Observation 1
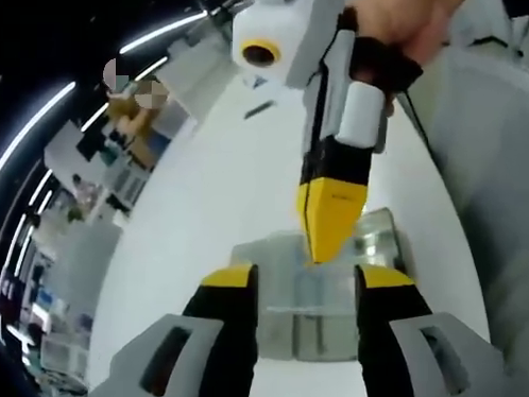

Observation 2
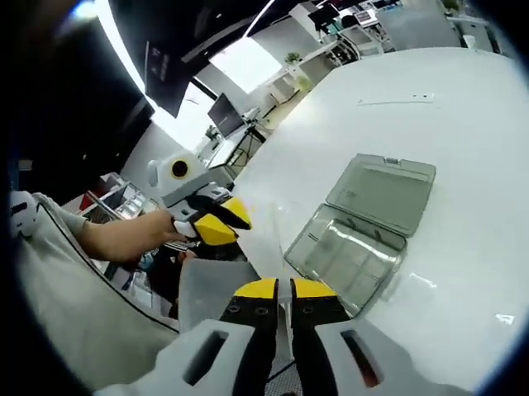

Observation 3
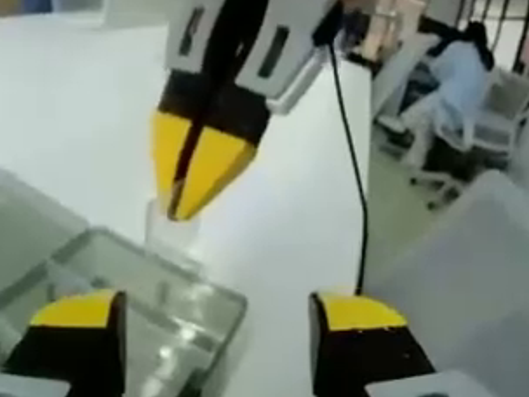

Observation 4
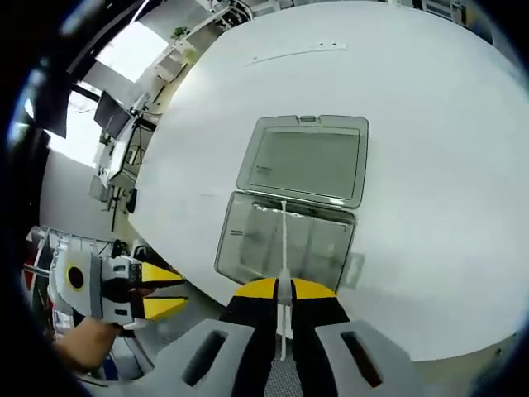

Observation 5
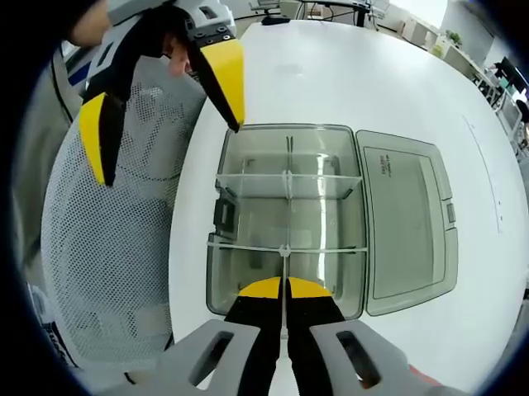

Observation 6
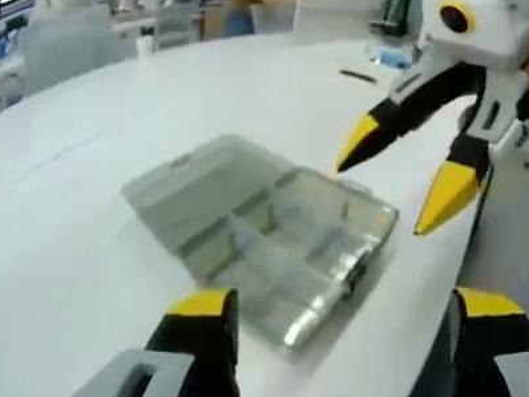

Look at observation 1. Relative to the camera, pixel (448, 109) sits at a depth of 20.4 cm.
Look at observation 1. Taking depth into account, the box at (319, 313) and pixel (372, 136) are 22.7 cm apart.
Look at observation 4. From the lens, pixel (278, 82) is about 31.2 cm away.
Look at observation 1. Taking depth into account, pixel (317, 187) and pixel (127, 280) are 76.8 cm apart.
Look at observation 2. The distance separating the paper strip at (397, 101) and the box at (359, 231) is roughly 40.1 cm.
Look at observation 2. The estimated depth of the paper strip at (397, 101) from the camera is 34.7 cm.
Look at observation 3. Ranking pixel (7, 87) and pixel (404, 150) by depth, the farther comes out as pixel (404, 150).
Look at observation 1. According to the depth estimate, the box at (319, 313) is 24.5 cm from the camera.
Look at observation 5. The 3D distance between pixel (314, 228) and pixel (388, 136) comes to 12.2 cm.
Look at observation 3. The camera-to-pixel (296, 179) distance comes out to 48.1 cm.
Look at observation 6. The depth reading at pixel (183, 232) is 24.4 cm.
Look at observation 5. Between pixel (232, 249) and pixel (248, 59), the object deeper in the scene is pixel (248, 59).
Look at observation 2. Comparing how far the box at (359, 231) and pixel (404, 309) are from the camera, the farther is the box at (359, 231).
